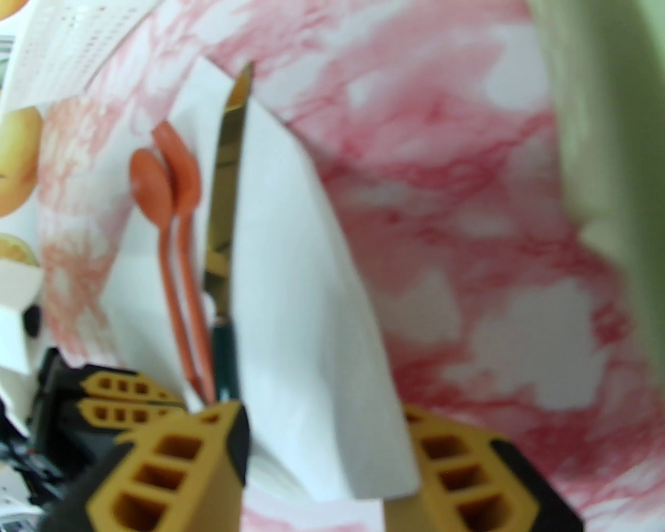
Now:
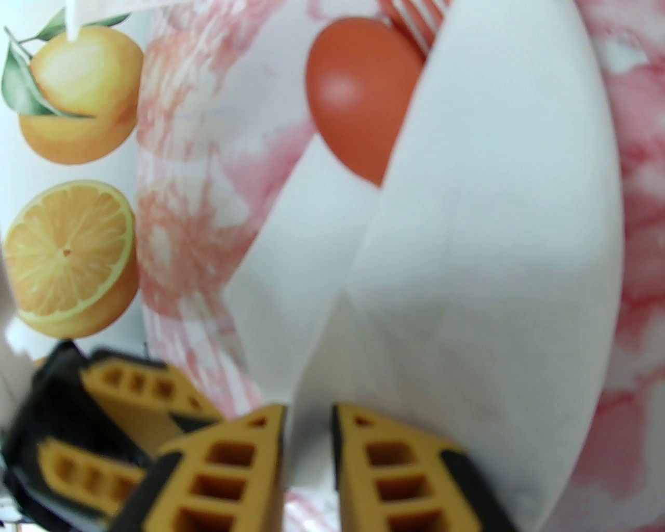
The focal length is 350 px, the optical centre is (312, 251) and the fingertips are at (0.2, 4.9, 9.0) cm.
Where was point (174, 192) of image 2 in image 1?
[68, 239]
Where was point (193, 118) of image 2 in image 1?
[78, 186]
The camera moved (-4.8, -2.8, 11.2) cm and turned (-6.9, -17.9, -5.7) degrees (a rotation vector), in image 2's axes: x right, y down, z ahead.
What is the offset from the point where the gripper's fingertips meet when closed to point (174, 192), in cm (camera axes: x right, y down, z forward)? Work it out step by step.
In image 1: (68, 239)
Lens distortion: too large to triangulate
Depth by eye ≈ 26.6 cm
Right of the camera ≈ -11.3 cm
Down from the camera ≈ -4.8 cm
Offset = (right, down, depth) - fingertips = (-11.3, -4.8, 26.6) - (0.2, 4.9, 9.0) = (-11.5, -9.7, 17.6) cm
If I closed now, would that point be between the fingertips? no
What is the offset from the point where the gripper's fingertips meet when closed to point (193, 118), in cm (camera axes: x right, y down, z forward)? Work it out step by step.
In image 1: (78, 186)
Lens distortion: too large to triangulate
Depth by eye ≈ 21.9 cm
Right of the camera ≈ -8.3 cm
Down from the camera ≈ -9.3 cm
Offset = (right, down, depth) - fingertips = (-8.3, -9.3, 21.9) - (0.2, 4.9, 9.0) = (-8.5, -14.2, 12.9) cm
If I closed now, would that point be between the fingertips? no
